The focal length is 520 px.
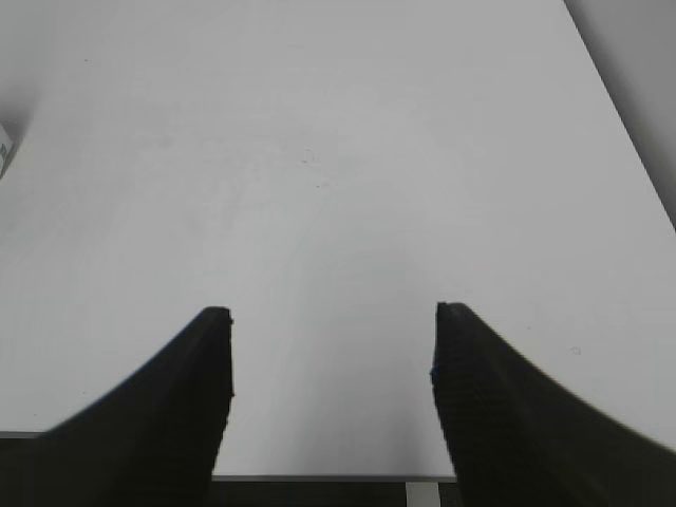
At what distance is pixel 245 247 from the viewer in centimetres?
41.8

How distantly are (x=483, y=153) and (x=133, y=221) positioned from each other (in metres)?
0.320

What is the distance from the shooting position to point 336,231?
1.416 ft

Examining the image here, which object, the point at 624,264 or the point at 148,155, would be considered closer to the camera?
the point at 624,264

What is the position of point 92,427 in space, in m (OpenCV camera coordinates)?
(-0.035, 0.027, 0.073)

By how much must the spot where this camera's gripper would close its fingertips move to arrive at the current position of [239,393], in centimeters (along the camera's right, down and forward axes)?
(-6.6, 8.1, 22.6)

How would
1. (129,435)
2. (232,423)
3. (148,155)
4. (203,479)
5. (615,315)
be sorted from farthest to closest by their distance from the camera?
1. (148,155)
2. (615,315)
3. (232,423)
4. (203,479)
5. (129,435)

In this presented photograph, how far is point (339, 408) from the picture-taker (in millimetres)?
344

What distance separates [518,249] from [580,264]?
5.0 centimetres

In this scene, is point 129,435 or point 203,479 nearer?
point 129,435

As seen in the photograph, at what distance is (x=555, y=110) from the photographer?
536 mm

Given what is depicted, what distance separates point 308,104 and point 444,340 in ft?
1.461

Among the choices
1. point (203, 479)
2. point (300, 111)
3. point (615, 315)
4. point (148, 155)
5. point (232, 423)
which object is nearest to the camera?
point (203, 479)

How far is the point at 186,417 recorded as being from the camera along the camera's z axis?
8.8 centimetres

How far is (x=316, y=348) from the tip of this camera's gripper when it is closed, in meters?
0.254

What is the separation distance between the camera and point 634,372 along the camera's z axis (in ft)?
1.213

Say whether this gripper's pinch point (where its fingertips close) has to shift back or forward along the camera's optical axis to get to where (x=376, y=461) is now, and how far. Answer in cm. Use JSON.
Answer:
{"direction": "forward", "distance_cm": 20.5}

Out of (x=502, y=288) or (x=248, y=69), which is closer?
(x=502, y=288)

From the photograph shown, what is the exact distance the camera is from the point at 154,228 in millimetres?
424

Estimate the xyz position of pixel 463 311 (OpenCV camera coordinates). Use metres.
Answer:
(0.027, 0.017, 0.113)

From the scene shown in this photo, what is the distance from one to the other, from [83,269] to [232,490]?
19.8 centimetres

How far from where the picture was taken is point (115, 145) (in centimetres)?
47.8

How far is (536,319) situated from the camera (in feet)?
1.282

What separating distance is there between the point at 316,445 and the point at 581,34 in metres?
0.604

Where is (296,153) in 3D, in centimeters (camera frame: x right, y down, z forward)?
(-4.1, -7.5, 48.3)

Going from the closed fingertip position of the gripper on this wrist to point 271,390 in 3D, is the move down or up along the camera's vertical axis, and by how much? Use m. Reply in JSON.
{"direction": "down", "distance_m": 0.079}

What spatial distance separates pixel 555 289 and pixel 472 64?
28.7 cm
